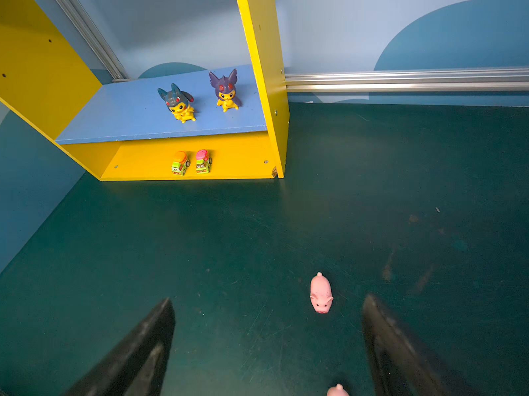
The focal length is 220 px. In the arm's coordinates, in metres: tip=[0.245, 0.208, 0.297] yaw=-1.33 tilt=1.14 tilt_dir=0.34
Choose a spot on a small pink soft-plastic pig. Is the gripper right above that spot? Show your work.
Small pink soft-plastic pig: pixel (321, 296)
Spot straight below the gripper: (304, 355)
Error right in the image ≈ 0.034 m
Error up in the image ≈ 0.066 m
Image right, in the arm's axes = (cos(yaw), sin(yaw)) = (cos(-1.33), sin(-1.33)) = (0.238, -0.971)
Image up, in the arm's axes = (-sin(yaw), cos(yaw)) = (0.971, 0.238)
Move = error right * image right + error up * image up = 0.034 * (0.238, -0.971) + 0.066 * (0.971, 0.238) = (0.072, -0.017) m
New position = tip + move = (0.245, 0.208) + (0.072, -0.017) = (0.317, 0.191) m
Distance to move = sqrt(0.072^2 + (-0.017)^2) = 0.074 m
Lined up (within 0.02 m)? 0.074 >= 0.02, so no
